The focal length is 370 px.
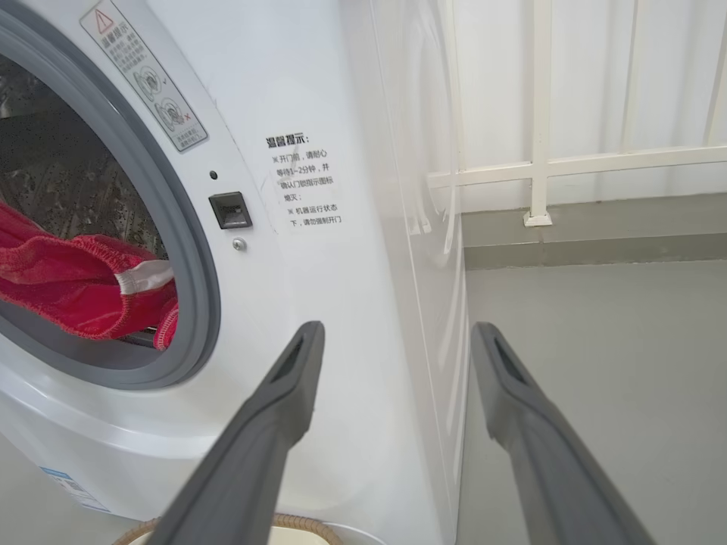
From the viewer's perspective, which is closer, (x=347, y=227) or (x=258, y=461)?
(x=258, y=461)

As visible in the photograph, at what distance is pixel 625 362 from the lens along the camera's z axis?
25.97 inches

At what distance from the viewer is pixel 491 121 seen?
1.109 m

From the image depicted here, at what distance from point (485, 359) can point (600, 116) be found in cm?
123.2

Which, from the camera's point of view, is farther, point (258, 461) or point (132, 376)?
point (132, 376)

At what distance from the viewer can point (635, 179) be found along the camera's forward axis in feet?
3.572

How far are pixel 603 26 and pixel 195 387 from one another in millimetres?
1233

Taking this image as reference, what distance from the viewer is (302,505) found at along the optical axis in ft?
1.222

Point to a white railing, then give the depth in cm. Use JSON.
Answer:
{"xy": [538, 114], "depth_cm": 96.9}

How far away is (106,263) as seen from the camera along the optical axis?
352 millimetres

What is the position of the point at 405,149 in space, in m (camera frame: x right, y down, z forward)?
(0.027, -0.079, 0.243)

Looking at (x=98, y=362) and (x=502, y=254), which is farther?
(x=502, y=254)

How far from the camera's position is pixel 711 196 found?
1.028 m

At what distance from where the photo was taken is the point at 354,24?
0.170 m

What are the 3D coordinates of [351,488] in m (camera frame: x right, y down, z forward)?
(-0.012, 0.202, 0.334)

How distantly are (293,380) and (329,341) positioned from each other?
0.165 meters

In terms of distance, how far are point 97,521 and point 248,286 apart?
2.080ft

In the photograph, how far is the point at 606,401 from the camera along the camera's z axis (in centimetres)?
59.3
